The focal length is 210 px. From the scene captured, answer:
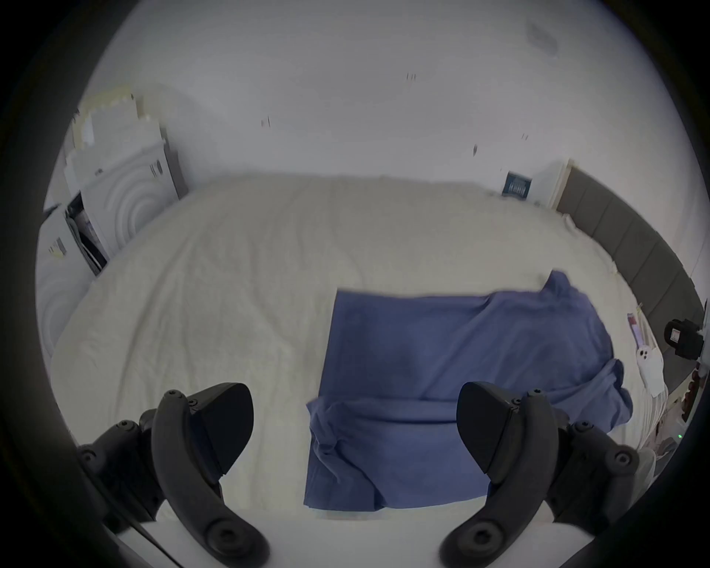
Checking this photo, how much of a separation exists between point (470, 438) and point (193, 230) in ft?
2.357

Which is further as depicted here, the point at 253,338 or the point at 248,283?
the point at 248,283

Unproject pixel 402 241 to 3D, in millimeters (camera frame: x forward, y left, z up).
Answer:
(452, -104, 97)

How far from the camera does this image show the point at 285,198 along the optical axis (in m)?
0.624

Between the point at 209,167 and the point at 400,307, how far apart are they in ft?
4.069

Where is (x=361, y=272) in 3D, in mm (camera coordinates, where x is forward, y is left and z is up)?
(377, -10, 22)

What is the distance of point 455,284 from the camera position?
0.362 metres

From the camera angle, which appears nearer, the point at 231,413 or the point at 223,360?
the point at 231,413

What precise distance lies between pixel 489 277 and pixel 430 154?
28.34 inches

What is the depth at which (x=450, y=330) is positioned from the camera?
29.1 centimetres

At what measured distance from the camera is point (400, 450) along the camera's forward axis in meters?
0.185

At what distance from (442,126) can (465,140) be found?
0.126 meters

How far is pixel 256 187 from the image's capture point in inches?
28.43

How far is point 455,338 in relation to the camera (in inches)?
11.03

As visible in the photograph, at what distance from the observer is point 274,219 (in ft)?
1.694

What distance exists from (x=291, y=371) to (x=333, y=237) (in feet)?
0.980

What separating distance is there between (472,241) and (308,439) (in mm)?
527

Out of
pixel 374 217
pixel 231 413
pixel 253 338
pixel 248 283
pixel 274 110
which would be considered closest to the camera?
pixel 231 413

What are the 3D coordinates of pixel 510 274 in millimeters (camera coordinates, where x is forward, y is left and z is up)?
(387, -345, 22)

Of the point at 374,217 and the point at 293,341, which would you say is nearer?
the point at 293,341

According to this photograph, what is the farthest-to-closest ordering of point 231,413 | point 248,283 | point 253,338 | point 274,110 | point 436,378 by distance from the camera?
1. point 274,110
2. point 248,283
3. point 253,338
4. point 436,378
5. point 231,413

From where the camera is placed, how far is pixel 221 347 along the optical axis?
0.265m

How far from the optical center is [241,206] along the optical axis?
592mm
